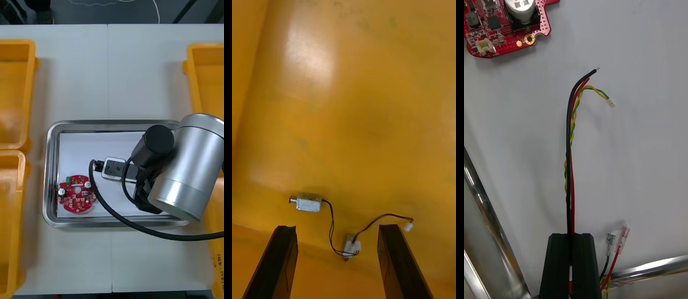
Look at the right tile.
(1) What's the camera's distance to the spot at (619, 263)? Round it. Write numbers in words.
Solution: seventeen centimetres
(2) whats closer to the camera the spot at (661, 90) or the spot at (504, 26)
Solution: the spot at (504, 26)
(3) Which is nearer to the camera, would you say: the spot at (631, 215) or the spot at (671, 73)?
Solution: the spot at (671, 73)
(4) how far apart the spot at (539, 285) and the spot at (619, 263)
Round it. Write numbers in words.
Solution: eight centimetres
(5) How far away from the viewer does the spot at (539, 285) sit? Round it. Write numbers in words.
Solution: eighteen centimetres
